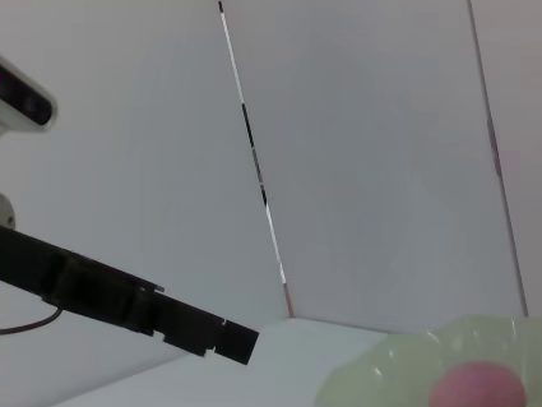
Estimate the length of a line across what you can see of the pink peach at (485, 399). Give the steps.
True size ≈ 6.4 cm
Edge pixels: (430, 399), (526, 399)
Size in pixels = 526 − 430 = 96 px
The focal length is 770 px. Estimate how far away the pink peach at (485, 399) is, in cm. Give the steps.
Depth = focal length × true size ÷ size in pixels = 770 × 6.4 ÷ 96 = 51.3 cm
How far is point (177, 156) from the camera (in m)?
0.927
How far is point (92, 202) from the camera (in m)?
0.882
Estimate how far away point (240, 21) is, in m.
0.921
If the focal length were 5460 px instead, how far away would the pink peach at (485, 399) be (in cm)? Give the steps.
Depth = focal length × true size ÷ size in pixels = 5460 × 6.4 ÷ 96 = 364.0 cm
